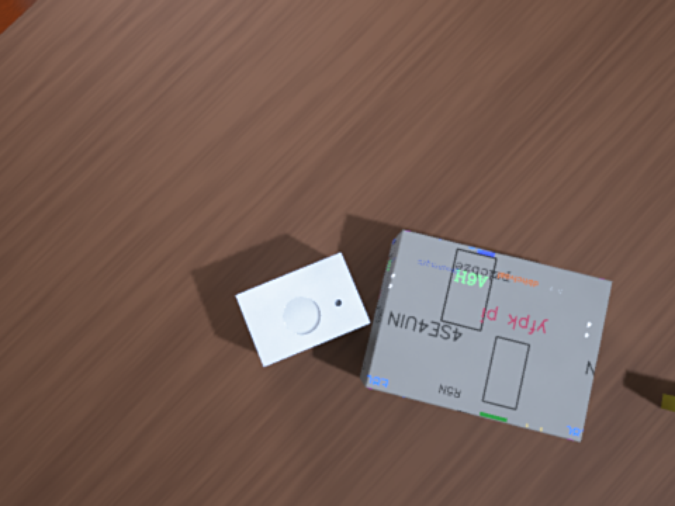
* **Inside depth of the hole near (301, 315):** 3 mm
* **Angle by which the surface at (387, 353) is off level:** 0 deg
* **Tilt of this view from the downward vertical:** 7 deg
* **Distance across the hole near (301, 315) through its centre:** 28 mm
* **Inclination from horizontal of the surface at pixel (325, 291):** 0 deg
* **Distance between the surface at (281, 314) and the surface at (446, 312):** 122 mm
